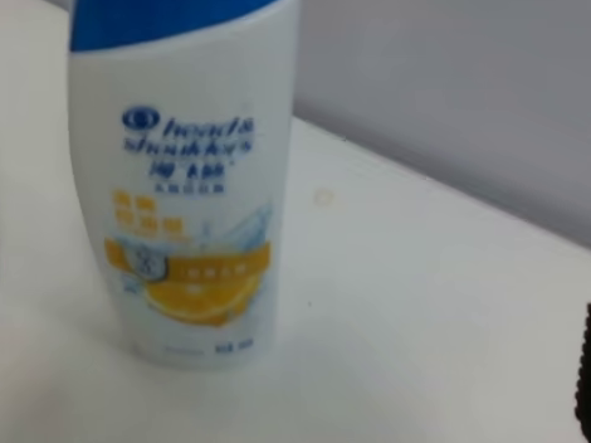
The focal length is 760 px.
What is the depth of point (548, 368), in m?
0.289
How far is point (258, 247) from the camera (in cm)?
22.2
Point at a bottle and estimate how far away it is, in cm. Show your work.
Location: (189, 178)
Opposite edges: (69, 141), (288, 155)
Size in pixels = sqrt((288 - 69)^2 + (155 - 141)^2) = 219 px
Real size: about 5.7 cm
Distance = focal length * real size / size in pixels = 760 * 5.7 / 219 = 19.8 cm
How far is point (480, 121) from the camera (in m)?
0.330
